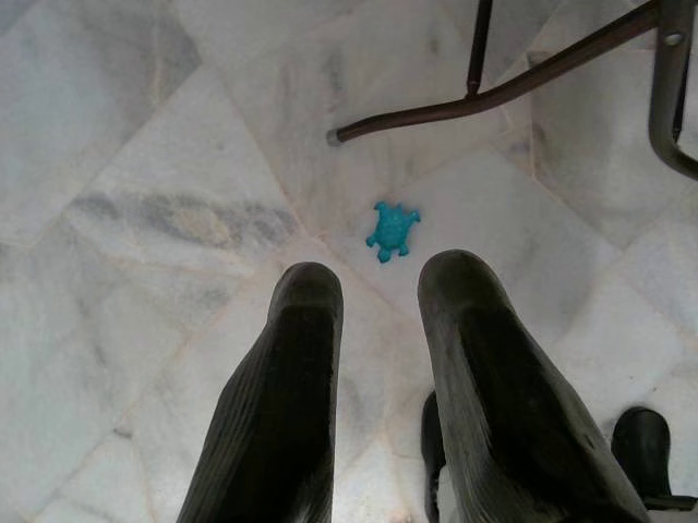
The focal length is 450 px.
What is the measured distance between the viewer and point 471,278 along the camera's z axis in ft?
0.285

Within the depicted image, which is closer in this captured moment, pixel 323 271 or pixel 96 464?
pixel 323 271

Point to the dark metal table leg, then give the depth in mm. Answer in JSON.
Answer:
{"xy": [491, 92], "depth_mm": 549}

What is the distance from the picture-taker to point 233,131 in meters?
0.672

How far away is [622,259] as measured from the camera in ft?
2.016

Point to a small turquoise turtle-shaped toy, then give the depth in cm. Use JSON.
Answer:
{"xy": [392, 229], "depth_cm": 63.1}

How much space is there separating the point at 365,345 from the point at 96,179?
1.590ft

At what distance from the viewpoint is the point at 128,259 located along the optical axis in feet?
2.187

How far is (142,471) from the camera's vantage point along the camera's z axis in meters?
0.624

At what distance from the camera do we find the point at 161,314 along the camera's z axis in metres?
0.652

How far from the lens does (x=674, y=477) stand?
57.7 centimetres

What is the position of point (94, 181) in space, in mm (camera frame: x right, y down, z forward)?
(-399, -118, 682)

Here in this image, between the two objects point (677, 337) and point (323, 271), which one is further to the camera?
point (677, 337)

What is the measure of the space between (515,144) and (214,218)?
0.451m

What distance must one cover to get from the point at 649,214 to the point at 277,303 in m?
0.680

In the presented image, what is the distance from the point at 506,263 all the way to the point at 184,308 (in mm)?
468

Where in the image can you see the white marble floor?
(143, 163)

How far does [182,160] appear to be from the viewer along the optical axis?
2.209 feet

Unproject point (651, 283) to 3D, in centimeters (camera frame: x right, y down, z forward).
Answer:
(41.3, 3.6, 60.9)
